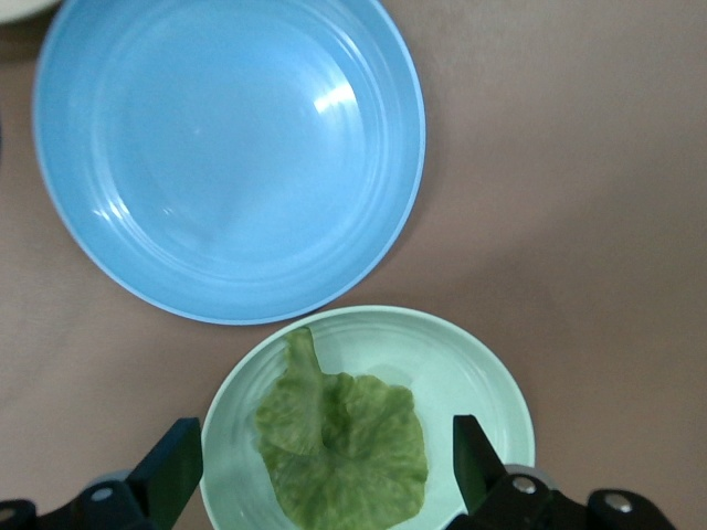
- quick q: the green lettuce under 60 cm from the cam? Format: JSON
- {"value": true}
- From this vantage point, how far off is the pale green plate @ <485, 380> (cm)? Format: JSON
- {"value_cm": 25.5}
